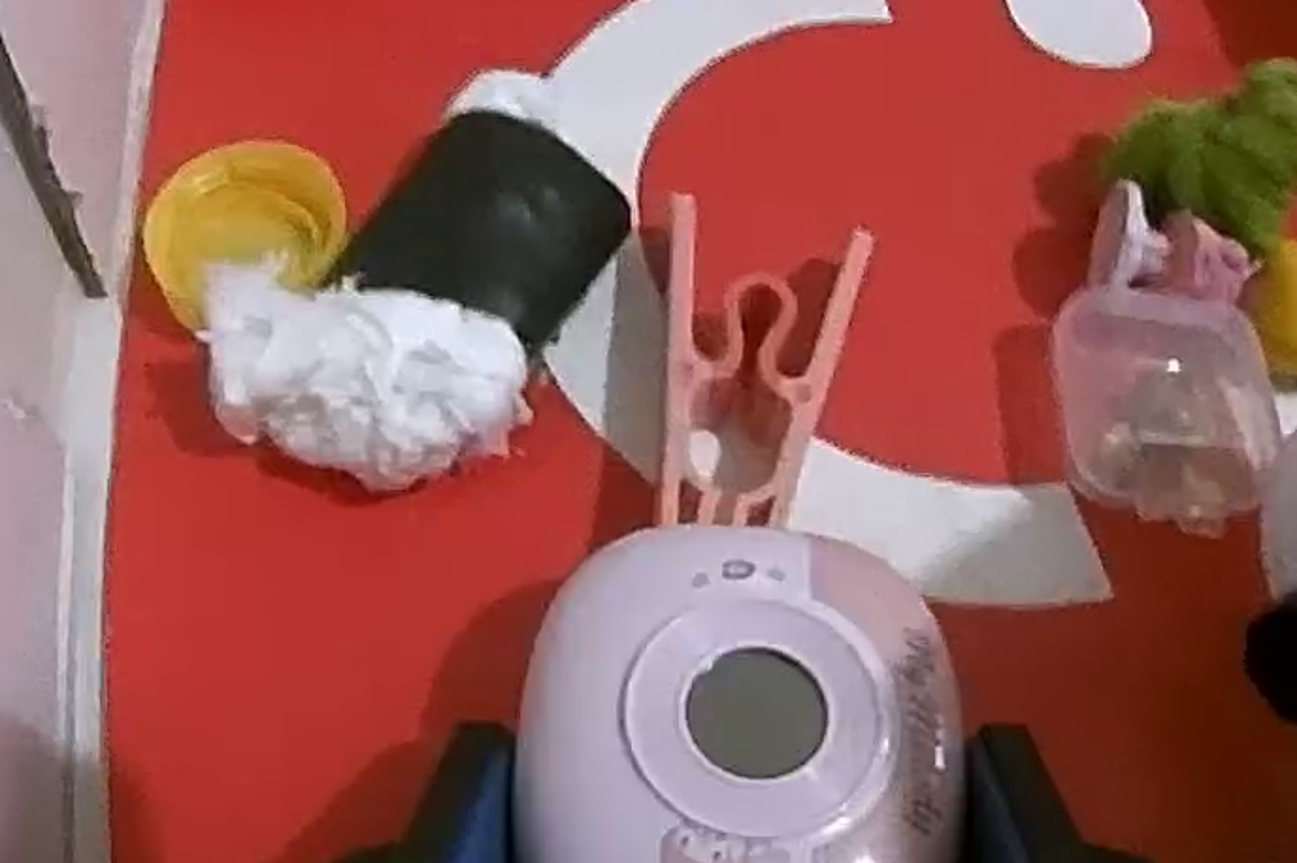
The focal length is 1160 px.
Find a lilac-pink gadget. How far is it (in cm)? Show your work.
Location: (739, 773)
Opposite edges: (519, 764), (960, 764)
Size in pixels = 960 − 519 = 441 px
True size ≈ 4.2 cm
Distance from the camera = focal length × true size ÷ size in pixels = 1160 × 4.2 ÷ 441 = 11.0 cm
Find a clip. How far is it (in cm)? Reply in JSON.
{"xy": [758, 358], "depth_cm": 15.3}
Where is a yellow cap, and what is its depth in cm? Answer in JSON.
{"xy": [230, 227], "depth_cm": 15.4}
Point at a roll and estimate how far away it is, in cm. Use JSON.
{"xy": [485, 236], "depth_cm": 14.5}
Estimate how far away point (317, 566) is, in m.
0.14
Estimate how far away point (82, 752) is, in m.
0.12
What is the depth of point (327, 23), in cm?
18.0
